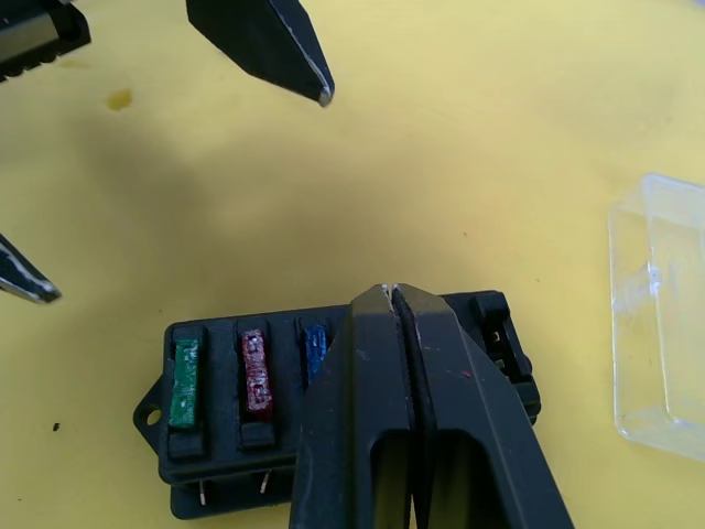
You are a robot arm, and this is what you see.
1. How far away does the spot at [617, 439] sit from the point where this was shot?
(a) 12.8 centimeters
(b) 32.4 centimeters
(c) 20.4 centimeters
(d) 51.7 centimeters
(a)
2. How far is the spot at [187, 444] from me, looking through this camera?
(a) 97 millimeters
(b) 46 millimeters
(a)
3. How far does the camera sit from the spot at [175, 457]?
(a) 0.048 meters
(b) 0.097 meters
(b)
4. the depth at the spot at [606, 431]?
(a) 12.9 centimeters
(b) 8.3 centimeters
(a)
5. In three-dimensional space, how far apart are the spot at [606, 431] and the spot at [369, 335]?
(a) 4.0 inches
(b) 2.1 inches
(a)
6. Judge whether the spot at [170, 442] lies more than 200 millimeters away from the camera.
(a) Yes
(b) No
(b)
